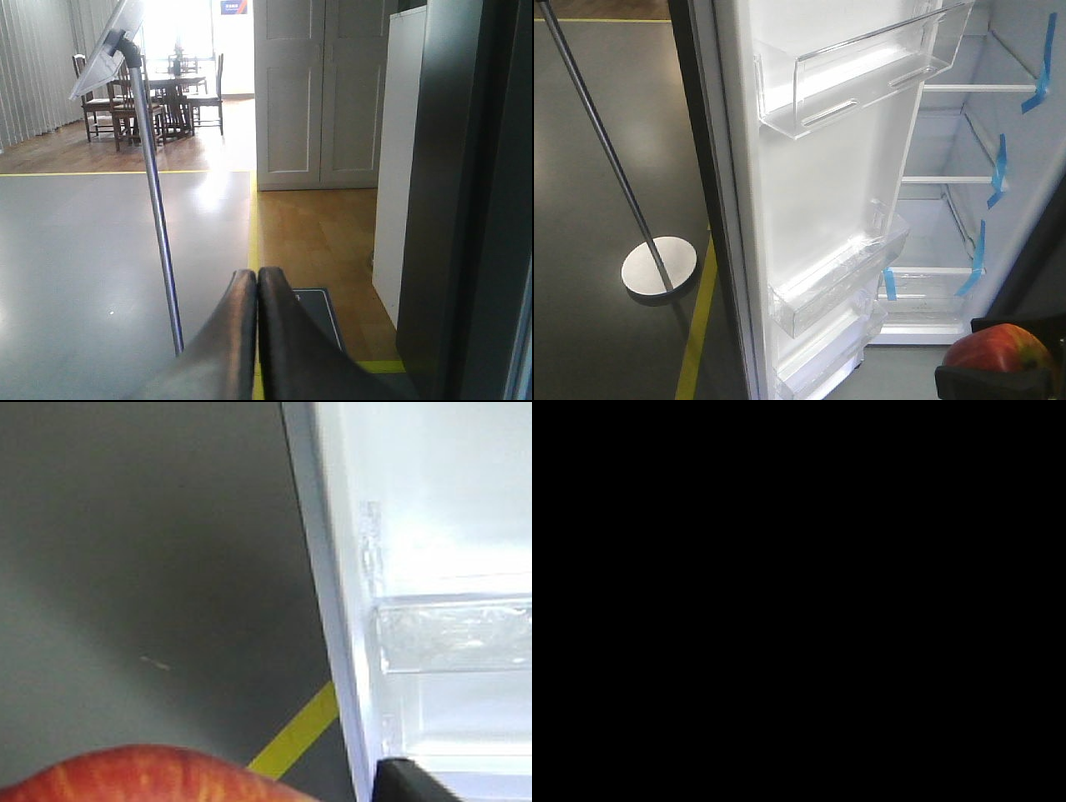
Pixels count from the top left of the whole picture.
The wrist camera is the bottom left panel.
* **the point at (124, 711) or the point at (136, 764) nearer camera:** the point at (136, 764)
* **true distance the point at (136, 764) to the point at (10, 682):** 1.42 metres
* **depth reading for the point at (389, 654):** 0.52 metres
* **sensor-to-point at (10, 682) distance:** 1.42 metres
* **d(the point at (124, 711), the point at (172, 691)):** 0.10 metres
